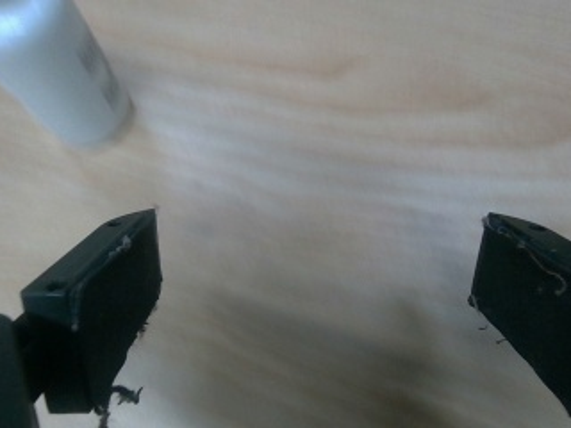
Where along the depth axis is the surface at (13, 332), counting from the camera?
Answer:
Somewhere near 5.8 cm.
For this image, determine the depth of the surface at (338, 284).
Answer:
It's roughly 12.2 cm from the lens.
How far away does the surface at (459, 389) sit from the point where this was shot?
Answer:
It's about 11.2 cm away.
